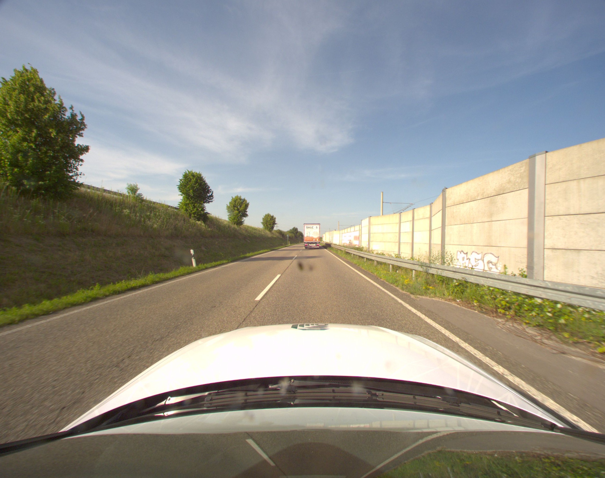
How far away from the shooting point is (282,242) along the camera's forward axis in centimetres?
6937

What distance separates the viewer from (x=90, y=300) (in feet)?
17.9

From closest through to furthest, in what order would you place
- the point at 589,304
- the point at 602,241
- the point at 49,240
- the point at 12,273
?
1. the point at 589,304
2. the point at 602,241
3. the point at 12,273
4. the point at 49,240

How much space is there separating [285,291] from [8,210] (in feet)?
38.3

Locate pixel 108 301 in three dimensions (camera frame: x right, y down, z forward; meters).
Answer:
(-4.58, 1.46, 5.23)

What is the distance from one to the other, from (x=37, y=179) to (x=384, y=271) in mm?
16840

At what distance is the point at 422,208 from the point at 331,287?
15.2m

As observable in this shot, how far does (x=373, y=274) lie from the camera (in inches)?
389

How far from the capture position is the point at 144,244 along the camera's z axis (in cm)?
1393

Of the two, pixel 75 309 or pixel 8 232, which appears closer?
pixel 75 309

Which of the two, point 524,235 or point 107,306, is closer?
point 107,306

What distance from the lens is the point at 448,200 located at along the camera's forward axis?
1221 cm

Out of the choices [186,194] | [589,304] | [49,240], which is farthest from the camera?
[186,194]

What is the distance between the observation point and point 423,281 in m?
7.19

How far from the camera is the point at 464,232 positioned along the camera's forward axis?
10.8 meters

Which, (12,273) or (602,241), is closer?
(602,241)

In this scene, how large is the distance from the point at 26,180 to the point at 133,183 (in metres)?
9.58

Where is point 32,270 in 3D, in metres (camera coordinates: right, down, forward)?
(-8.67, 1.02, 7.15)

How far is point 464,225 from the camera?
428 inches

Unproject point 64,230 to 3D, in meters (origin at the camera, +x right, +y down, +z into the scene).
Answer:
(-10.83, -0.32, 10.11)

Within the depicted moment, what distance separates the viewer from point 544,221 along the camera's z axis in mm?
7186

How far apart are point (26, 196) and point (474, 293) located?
18.3 m

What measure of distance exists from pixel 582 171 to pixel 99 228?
19.7m
